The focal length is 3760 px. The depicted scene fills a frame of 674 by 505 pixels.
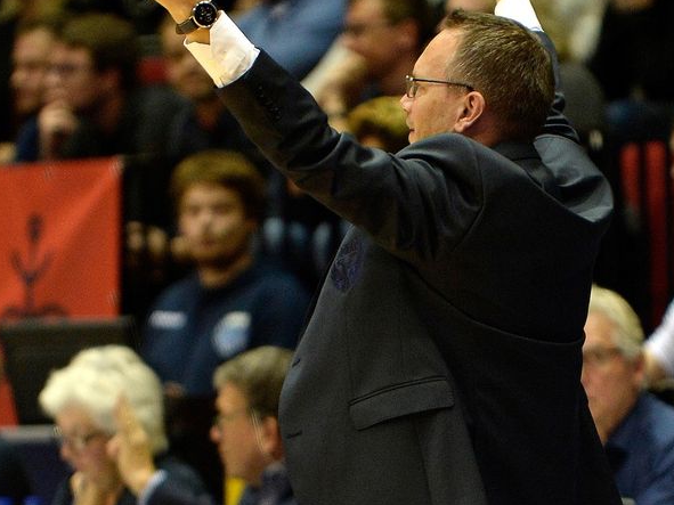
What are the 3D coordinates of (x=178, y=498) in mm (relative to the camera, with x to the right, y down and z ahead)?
(-532, 827, 12651)

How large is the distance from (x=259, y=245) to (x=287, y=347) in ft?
2.93

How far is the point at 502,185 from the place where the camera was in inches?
289

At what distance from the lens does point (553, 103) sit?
8480 mm

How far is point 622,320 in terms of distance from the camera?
39.2ft

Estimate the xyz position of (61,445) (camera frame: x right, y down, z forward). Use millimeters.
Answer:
(-1057, 738, 14438)

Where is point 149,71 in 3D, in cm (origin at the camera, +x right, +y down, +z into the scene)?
(-106, -102, 2126)

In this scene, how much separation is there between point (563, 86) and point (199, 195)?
5.25 ft

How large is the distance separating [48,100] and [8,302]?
5.09 ft

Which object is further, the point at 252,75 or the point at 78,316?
the point at 78,316

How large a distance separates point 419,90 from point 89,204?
831cm

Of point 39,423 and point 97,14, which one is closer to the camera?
point 39,423

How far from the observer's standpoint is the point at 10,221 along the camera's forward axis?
16.4 meters

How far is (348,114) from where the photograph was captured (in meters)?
15.0

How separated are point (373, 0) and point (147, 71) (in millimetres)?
6271

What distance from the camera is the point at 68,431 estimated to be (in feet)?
43.9

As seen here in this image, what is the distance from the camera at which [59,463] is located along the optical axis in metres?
14.9

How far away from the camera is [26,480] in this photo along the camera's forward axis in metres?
13.8

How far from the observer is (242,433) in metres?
12.7

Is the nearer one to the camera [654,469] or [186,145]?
[654,469]

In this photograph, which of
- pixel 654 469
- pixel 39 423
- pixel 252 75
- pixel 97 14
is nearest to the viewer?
pixel 252 75

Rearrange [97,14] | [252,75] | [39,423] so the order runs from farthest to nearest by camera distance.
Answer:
[97,14] → [39,423] → [252,75]

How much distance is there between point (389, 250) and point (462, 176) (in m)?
0.20
